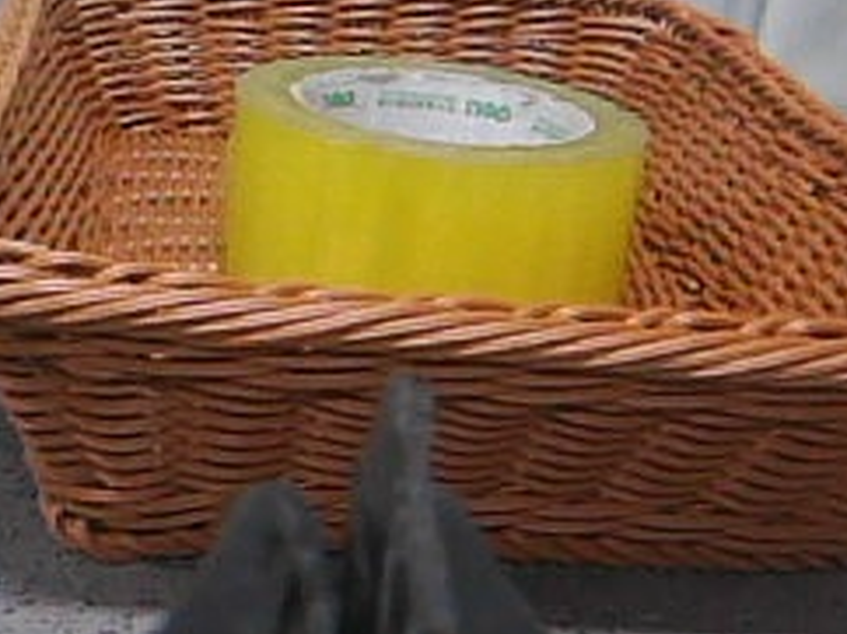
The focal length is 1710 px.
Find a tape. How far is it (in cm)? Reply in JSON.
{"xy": [418, 176], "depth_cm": 40.8}
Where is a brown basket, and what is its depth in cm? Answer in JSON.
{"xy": [838, 334], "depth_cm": 31.1}
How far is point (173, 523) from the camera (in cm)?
32.7
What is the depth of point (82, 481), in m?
0.321
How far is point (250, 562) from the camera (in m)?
0.100
